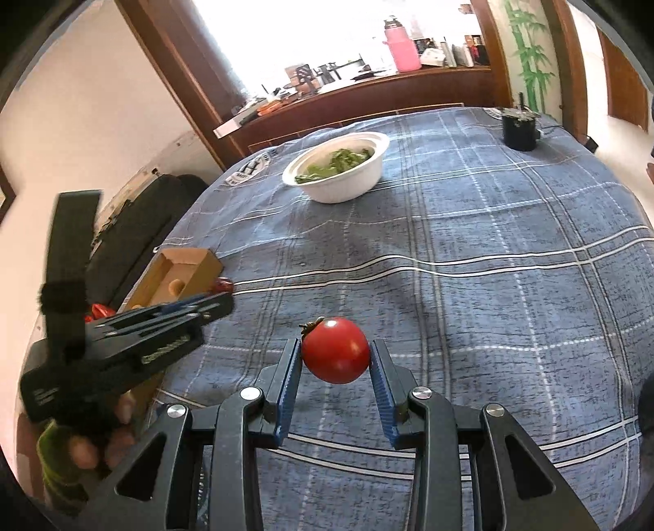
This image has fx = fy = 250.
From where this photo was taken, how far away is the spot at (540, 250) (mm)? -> 164 mm
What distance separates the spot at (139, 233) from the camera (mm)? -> 994 mm
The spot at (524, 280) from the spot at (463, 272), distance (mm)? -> 55 mm
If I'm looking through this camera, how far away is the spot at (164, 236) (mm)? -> 1075 mm
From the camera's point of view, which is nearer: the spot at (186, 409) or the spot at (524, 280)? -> The spot at (186, 409)
